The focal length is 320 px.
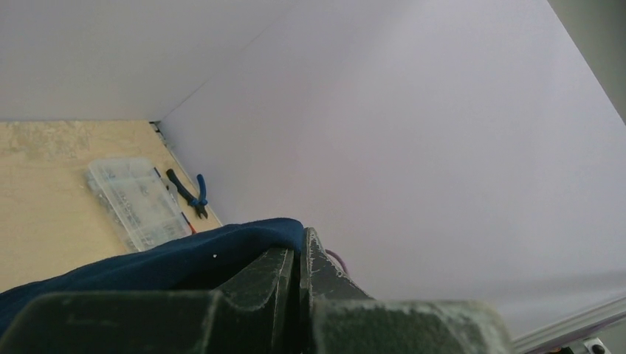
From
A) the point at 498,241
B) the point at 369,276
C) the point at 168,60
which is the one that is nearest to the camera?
the point at 168,60

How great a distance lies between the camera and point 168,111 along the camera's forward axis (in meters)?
0.89

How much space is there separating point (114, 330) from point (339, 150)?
79.4cm

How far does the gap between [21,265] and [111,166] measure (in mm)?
226

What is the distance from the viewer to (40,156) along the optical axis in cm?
54.2

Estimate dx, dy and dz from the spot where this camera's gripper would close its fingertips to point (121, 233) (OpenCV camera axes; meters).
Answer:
(-0.356, 0.078, 0.437)

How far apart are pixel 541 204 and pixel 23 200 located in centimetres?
99.8

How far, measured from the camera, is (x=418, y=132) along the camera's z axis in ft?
2.50

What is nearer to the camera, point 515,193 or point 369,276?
point 515,193

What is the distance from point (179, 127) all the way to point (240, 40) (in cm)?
31.0

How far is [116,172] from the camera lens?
614 mm

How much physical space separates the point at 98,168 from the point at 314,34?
1.821 ft

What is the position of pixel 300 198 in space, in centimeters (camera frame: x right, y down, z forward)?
(-4.6, 5.5, 86.1)

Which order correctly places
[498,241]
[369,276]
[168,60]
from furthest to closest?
[369,276] > [498,241] > [168,60]

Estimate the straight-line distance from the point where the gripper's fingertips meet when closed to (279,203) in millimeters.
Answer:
736

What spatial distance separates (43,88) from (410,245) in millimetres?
817

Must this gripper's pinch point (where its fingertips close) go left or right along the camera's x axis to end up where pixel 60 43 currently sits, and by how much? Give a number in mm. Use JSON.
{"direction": "left", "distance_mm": 368}

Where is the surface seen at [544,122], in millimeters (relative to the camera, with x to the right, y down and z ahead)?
(503, -124, 697)

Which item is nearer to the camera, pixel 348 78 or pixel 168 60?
pixel 168 60

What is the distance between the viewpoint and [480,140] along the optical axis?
735mm

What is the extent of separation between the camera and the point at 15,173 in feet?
1.62

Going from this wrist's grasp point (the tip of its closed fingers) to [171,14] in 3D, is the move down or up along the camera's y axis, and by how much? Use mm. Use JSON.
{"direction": "up", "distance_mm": 310}

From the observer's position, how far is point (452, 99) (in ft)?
2.41

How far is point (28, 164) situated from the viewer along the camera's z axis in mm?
517

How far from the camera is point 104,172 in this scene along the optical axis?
59.0 cm

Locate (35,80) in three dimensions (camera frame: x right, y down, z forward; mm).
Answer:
(-440, -153, 493)

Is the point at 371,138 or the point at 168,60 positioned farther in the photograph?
the point at 371,138
